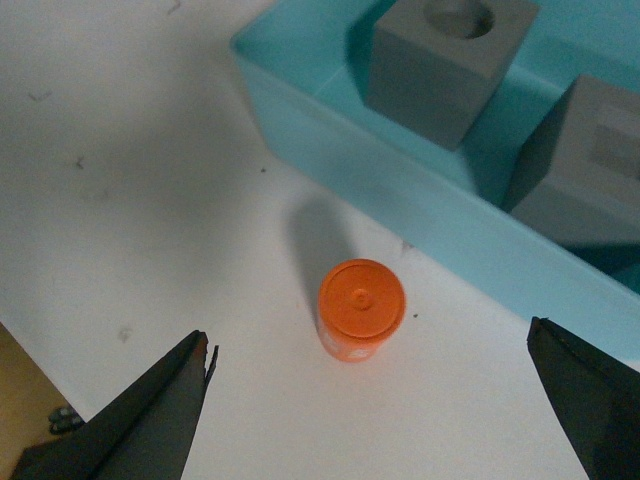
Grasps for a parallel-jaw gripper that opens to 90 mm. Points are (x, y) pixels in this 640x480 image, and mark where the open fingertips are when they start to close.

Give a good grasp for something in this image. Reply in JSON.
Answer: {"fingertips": [[303, 288], [409, 339]]}

